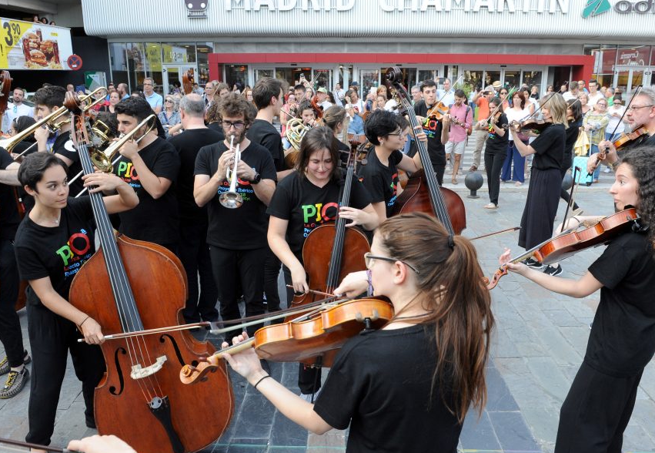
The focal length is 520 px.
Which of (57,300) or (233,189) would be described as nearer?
(57,300)

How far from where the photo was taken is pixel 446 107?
7355 mm

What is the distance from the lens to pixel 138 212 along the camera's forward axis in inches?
168

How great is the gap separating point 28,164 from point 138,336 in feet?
3.83

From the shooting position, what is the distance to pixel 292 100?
11.2 m

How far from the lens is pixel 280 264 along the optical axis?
4770 millimetres

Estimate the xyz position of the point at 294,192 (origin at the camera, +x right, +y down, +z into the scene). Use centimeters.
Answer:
(-23, -24, 367)

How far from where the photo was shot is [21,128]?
17.2 ft

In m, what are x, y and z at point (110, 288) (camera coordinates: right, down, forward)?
(-1.22, 0.35, 2.93)

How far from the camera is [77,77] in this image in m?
23.6

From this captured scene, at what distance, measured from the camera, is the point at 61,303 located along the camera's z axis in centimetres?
289

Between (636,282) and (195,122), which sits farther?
(195,122)

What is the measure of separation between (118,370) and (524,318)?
3.79 metres

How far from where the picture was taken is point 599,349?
2509 mm

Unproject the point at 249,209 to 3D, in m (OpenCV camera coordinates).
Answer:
(-0.61, -0.13, 4.07)

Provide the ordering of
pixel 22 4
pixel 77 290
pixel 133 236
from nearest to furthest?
pixel 77 290
pixel 133 236
pixel 22 4

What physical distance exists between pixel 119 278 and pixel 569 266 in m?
5.51

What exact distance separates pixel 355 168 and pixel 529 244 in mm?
3159

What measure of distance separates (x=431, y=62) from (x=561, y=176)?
59.9 feet

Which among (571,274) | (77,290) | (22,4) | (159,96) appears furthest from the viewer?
(22,4)

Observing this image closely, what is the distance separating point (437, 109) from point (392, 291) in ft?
19.8

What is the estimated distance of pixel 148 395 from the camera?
9.42 feet

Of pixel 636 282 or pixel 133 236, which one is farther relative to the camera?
pixel 133 236
